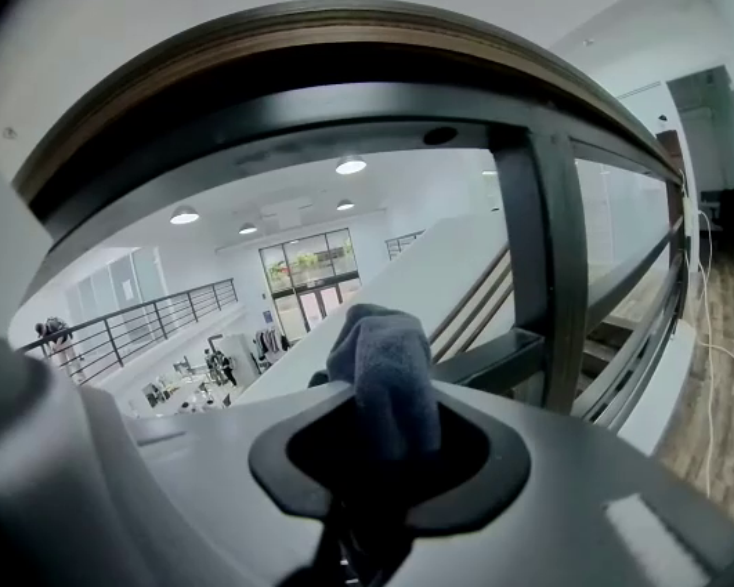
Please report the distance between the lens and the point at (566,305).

12 cm

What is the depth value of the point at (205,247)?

573 cm

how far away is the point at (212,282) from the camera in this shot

598 cm

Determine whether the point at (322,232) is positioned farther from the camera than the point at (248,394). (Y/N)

Y

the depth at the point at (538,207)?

11 cm

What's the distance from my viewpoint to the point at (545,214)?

11 cm

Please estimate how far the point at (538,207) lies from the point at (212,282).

772 cm

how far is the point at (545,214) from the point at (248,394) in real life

214 cm

